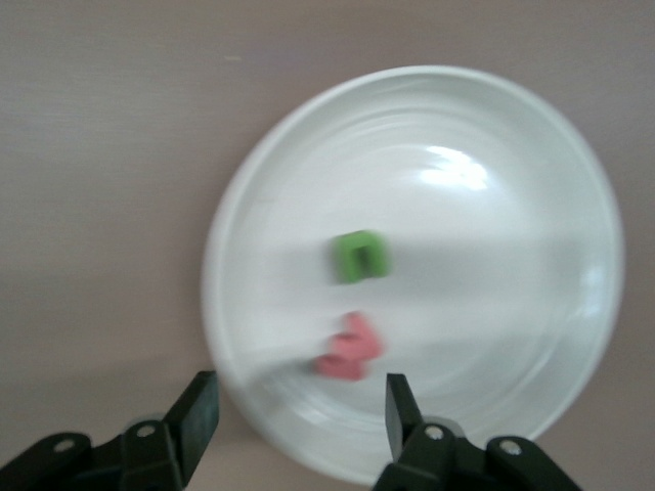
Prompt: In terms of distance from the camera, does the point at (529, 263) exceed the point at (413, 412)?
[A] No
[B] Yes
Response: B

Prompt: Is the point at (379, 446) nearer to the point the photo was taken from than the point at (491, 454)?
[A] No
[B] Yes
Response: A

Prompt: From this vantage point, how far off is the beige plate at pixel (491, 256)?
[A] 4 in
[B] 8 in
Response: B

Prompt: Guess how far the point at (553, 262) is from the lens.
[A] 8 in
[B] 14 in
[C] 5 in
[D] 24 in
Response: A

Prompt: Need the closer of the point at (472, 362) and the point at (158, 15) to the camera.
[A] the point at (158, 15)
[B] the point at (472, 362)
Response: A

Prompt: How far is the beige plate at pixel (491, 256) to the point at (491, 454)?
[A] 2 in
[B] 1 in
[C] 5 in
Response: C

